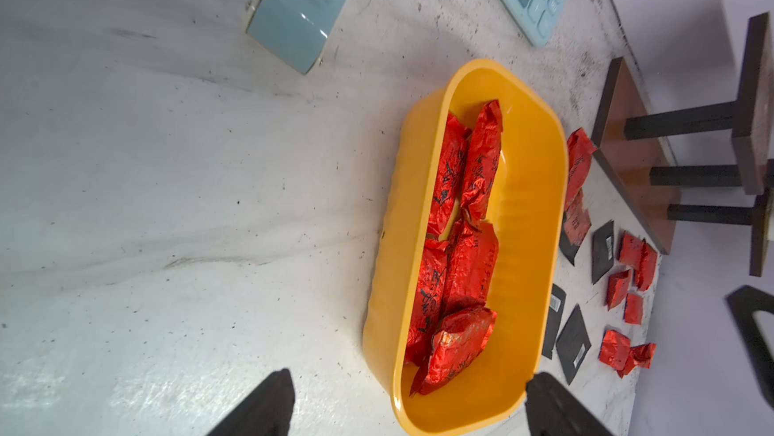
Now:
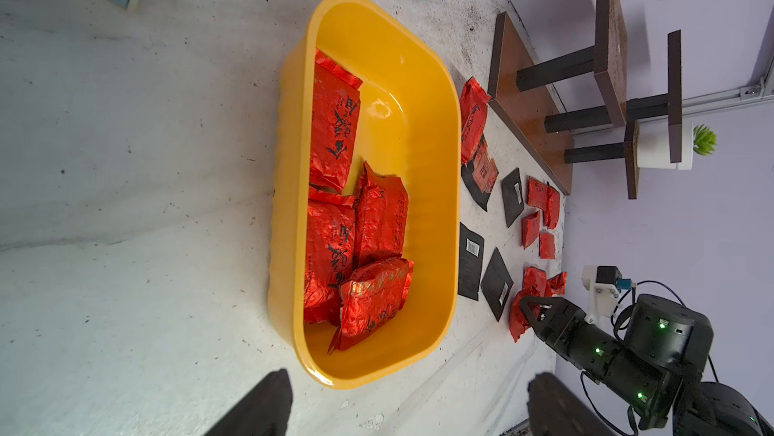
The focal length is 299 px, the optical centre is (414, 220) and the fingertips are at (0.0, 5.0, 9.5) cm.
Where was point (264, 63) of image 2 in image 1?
[393, 113]
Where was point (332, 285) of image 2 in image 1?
[420, 329]
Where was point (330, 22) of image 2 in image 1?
[463, 85]
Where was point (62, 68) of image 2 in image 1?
[251, 119]
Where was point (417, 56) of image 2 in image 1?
[533, 113]
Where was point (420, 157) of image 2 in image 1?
[516, 206]
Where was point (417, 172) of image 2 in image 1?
[510, 221]
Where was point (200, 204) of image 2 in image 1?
[326, 236]
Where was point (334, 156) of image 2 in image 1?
[438, 204]
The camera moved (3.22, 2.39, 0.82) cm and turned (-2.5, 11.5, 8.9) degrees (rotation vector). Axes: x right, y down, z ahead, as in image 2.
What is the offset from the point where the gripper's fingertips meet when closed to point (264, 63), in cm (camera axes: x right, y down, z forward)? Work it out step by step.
In image 1: (393, 113)
Lens distortion: small
Without the rotation = (393, 113) rotated by (2.5, -11.5, -8.9) degrees = (312, 103)
Disparity in x = 312 - 264 = 48 px
Pixels from centre = 312 - 414 = -102 px
Depth = (focal length * move right - pixels from centre * move ahead) / disparity = (299 * 3.22 - (-102) * 0.82) / 48 = (962.78 - (-83.64)) / 48 = 1046.42 / 48 = 21.8 cm
Right of the camera: about -10.9 cm
Down from the camera: about -10.8 cm
Offset = (right, down, depth) - fingertips = (-10.9, -10.8, 21.8) - (0.0, 5.0, 9.5) = (-10.9, -15.8, 12.3) cm
If I closed now, would that point be between the fingertips? no
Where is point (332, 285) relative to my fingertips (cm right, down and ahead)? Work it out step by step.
In image 1: (420, 329)
Lens distortion: small
Without the rotation = (420, 329) rotated by (2.5, -11.5, -8.9) degrees = (376, 318)
Disparity in x = 376 - 332 = 44 px
Pixels from centre = 376 - 414 = -38 px
Depth = (focal length * move right - pixels from centre * move ahead) / disparity = (299 * 3.22 - (-38) * 0.82) / 44 = (962.78 - (-31.16)) / 44 = 993.94 / 44 = 22.6 cm
Right of the camera: about -6.2 cm
Down from the camera: about 4.6 cm
Offset = (right, down, depth) - fingertips = (-6.2, 4.6, 22.6) - (0.0, 5.0, 9.5) = (-6.2, -0.4, 13.1) cm
If I closed now, would that point be between the fingertips? no
